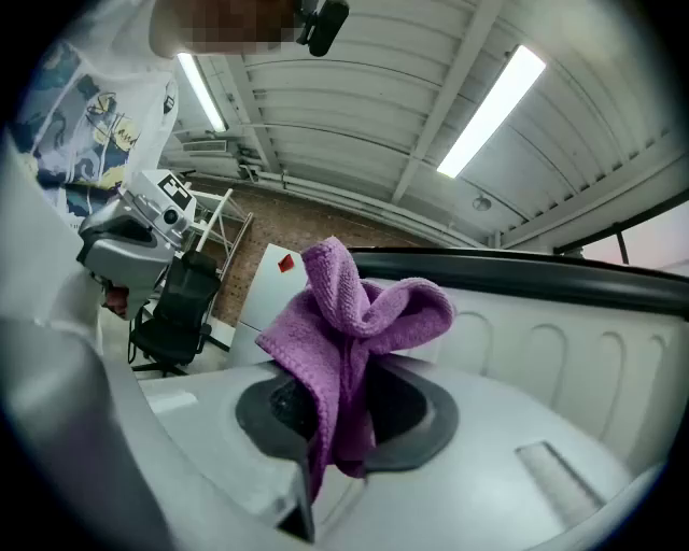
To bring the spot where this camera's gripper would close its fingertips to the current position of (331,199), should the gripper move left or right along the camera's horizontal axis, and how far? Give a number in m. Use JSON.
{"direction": "left", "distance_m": 0.228}

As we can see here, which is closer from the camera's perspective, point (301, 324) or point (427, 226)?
point (301, 324)

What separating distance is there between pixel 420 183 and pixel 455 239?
2.720ft

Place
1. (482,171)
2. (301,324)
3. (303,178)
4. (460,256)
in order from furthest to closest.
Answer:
(303,178) > (482,171) > (460,256) > (301,324)

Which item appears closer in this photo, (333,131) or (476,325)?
(476,325)

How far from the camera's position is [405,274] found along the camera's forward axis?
5.65 inches

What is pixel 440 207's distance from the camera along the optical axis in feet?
5.948

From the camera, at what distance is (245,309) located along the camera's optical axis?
1.264 metres

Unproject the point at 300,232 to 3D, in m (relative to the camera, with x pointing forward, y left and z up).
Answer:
(2.008, 0.635, 0.499)

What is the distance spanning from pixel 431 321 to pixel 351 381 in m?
0.062

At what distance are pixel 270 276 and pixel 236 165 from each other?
1880 millimetres

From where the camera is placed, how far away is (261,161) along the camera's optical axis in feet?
5.705

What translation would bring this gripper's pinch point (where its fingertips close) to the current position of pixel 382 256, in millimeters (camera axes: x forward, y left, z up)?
(55, -40, 68)

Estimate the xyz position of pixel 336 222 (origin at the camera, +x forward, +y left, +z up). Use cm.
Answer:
(206.7, 18.0, 64.9)

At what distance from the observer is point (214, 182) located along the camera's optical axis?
2084mm

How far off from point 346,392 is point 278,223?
89.33 inches

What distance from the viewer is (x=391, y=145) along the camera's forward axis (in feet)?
4.243

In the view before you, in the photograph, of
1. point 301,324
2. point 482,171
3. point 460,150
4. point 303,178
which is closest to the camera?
point 301,324

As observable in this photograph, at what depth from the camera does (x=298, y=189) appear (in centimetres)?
186.5

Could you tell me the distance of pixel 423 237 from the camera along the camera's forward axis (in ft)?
6.714

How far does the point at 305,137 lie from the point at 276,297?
171.2 centimetres

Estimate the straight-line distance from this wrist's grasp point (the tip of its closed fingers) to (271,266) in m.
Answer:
1.418

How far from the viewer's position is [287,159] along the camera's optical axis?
184.8 centimetres

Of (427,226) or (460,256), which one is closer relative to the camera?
(460,256)

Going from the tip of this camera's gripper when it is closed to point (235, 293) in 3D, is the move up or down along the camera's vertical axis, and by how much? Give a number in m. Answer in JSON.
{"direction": "down", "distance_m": 0.222}

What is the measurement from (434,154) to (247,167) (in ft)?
7.357

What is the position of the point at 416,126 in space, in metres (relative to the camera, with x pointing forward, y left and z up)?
(1.022, -0.547, 1.208)
